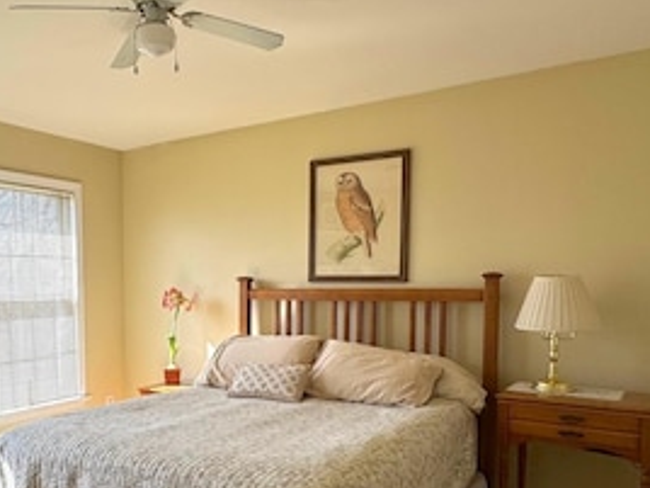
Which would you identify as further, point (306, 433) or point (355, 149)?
point (355, 149)

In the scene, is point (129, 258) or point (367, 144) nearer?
point (367, 144)

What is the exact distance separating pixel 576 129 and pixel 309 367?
1.78 m

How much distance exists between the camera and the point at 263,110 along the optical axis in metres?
4.10

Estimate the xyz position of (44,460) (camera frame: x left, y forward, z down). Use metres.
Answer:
(1.11, 2.25, 0.86)

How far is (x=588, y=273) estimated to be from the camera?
3584 mm

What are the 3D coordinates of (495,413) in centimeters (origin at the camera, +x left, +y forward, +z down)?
(-83, 347, 90)

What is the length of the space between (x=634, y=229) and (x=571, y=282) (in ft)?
1.65

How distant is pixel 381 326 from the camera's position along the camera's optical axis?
3943 mm

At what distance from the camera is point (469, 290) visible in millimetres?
3758

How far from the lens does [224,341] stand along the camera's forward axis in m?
4.03

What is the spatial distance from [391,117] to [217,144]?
4.05 ft

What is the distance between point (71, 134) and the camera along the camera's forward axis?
14.2 feet

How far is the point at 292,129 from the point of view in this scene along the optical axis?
4295 millimetres

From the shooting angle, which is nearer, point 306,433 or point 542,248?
point 306,433

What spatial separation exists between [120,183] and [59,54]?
81.9 inches

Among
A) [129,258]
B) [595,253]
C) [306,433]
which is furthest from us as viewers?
[129,258]

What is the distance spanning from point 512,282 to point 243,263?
1667mm

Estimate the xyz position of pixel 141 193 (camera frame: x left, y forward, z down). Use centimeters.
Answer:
(144, 480, -39)

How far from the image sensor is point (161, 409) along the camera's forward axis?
9.64 ft

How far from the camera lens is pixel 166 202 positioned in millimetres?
4690

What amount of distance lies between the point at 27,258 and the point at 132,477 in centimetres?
251

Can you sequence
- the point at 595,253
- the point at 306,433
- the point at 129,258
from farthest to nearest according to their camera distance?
the point at 129,258 > the point at 595,253 > the point at 306,433
